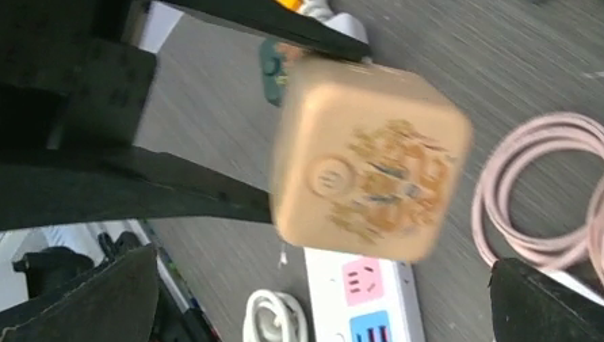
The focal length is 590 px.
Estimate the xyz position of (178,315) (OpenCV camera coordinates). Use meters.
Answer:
(-0.120, 0.140, 0.570)

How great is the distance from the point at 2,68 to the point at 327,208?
0.338ft

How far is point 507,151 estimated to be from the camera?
406mm

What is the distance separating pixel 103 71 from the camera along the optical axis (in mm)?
211

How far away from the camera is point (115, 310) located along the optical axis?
12.2 cm

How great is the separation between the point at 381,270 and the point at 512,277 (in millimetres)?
303

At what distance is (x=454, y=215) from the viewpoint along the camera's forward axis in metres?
0.43

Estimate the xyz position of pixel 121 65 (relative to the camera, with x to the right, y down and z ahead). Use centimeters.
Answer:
(-6.6, -3.8, 22.0)

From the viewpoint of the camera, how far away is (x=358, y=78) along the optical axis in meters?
0.20

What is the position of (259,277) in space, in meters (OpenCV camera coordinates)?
(-0.038, 0.097, 0.531)

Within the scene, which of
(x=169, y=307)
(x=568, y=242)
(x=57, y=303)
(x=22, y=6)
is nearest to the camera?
(x=57, y=303)

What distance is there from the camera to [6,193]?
168mm

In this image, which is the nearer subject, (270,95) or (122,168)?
(122,168)

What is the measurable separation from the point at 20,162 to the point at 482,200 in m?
0.33

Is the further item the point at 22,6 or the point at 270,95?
the point at 270,95

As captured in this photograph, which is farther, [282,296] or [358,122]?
[282,296]

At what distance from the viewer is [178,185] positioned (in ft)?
0.68

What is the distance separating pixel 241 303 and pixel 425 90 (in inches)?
14.90

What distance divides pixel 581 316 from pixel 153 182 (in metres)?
0.14

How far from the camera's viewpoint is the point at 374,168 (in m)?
0.19

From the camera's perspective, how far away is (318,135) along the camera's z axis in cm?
18.1

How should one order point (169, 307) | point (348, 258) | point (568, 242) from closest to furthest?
point (568, 242) < point (348, 258) < point (169, 307)

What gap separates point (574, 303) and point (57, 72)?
16.3cm
